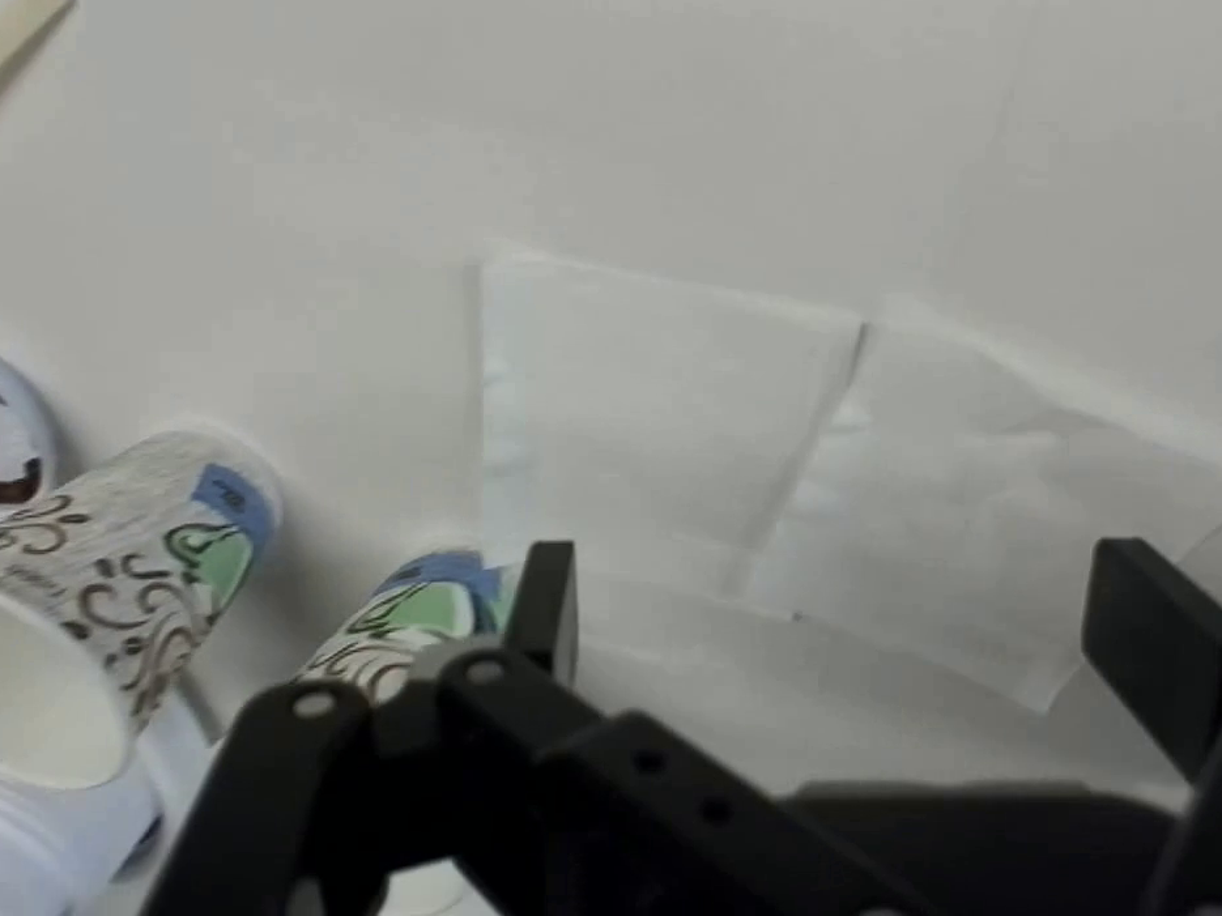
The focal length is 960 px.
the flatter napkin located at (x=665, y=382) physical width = 4 inches
